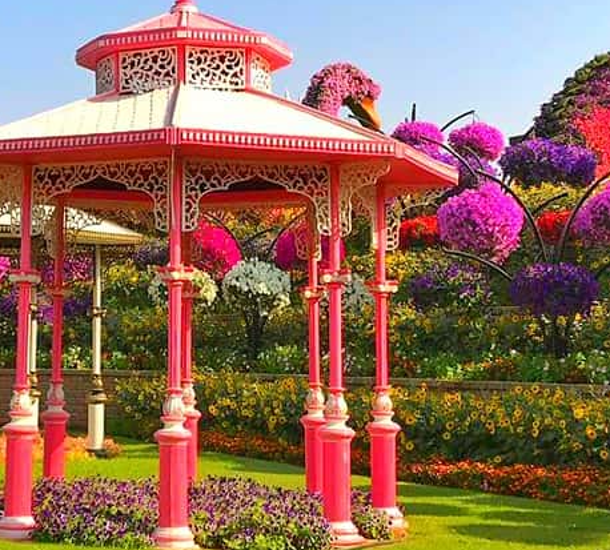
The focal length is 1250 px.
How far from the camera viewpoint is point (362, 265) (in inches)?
907

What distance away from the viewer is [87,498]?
10.2 metres

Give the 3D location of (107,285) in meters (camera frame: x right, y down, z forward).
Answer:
(-3.76, 0.20, 23.89)

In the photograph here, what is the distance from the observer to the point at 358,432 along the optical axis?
52.3ft

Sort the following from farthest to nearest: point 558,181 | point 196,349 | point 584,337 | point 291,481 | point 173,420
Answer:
1. point 558,181
2. point 196,349
3. point 584,337
4. point 291,481
5. point 173,420

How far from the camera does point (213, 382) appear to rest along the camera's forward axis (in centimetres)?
1813

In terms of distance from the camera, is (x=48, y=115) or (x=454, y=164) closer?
(x=48, y=115)

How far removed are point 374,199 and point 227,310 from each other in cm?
1052

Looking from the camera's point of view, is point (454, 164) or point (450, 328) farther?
point (454, 164)

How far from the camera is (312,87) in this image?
2206 cm

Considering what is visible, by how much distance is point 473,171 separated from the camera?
1800 cm

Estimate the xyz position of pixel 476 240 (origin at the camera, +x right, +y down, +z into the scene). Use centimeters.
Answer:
(253, -51, 1852)

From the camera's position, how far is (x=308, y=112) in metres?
10.5

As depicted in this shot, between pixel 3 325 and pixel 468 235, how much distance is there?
8715 mm

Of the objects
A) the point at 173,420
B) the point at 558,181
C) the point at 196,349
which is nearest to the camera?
the point at 173,420

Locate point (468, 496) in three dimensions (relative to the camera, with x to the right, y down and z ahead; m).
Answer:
(1.67, 2.26, 12.88)

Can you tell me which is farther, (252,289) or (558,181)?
(558,181)

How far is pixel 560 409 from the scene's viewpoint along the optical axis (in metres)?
13.9

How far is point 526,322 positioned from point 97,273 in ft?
20.3

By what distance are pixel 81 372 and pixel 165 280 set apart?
1069 cm

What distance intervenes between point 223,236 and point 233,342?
1.87 meters

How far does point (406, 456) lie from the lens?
15.0 metres

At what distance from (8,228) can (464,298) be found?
24.7 ft
